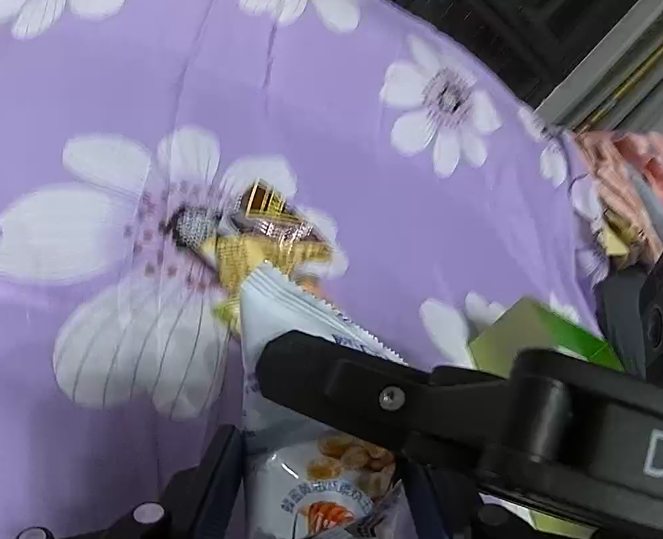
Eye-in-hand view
> Which is more close to camera, the white snack packet at pixel 306,497 or the green box at pixel 539,331?
the white snack packet
> Please verify whether the lens is less than 34 millimeters from the spot at 326,407.
no
> Could you estimate how far the spot at 432,250 is from the camera? A rough figure will do.
roughly 433 millimeters
> The white snack packet at pixel 306,497 from the green box at pixel 539,331, distance? A rough figure will do.
roughly 248 millimeters
> For this photo, is the spot at 625,57 or the spot at 577,289 closer to the camera?
the spot at 577,289
> i need the depth for the spot at 393,338
A rough figure will do.
roughly 284 millimeters
